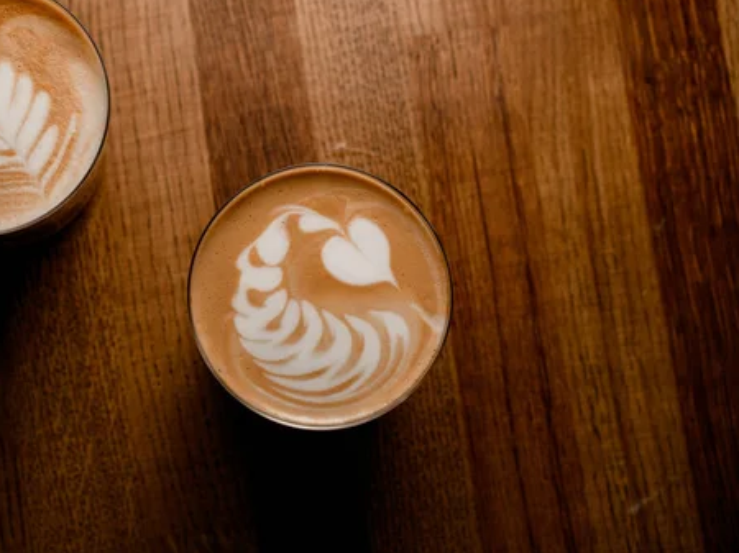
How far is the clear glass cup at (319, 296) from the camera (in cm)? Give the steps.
Edges: (319, 163), (319, 431)
Real size ≈ 9.1 cm
Size in the image = 431 − 163 = 268 px
Focal length ≈ 1700 px
Distance from the camera = focal length × real size ÷ size in the image = 1700 × 9.1 ÷ 268 = 57.7 cm
